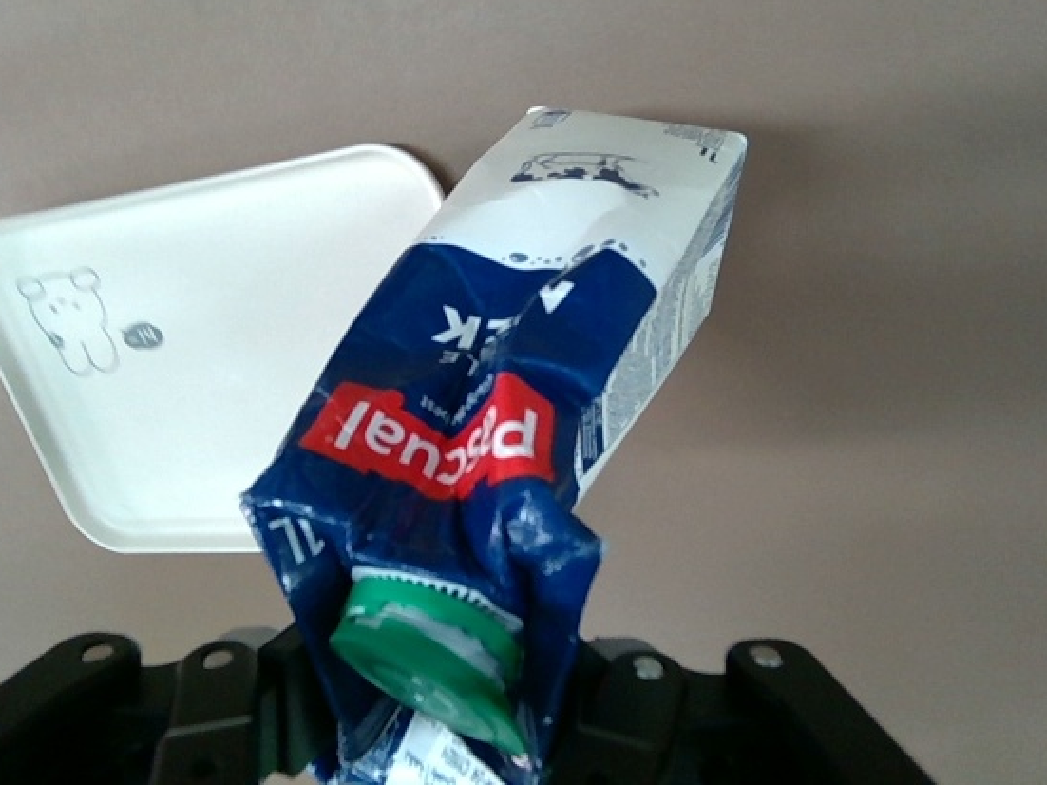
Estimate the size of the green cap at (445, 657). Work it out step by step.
Actual span ≈ 2.5 cm
Edges: (342, 615), (514, 686)
Span in the image = √((514 - 342)² + (686 - 615)²) = 186 px
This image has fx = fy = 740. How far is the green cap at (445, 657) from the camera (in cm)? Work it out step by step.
Distance from the camera = focal length × actual span / span in the image = 740 × 2.5 / 186 = 9.9 cm
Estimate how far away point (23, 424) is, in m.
0.476
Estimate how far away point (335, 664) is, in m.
0.111
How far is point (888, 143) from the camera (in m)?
0.289
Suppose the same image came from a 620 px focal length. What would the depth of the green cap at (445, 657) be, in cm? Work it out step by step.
Distance from the camera = focal length × actual span / span in the image = 620 × 2.5 / 186 = 8.3 cm
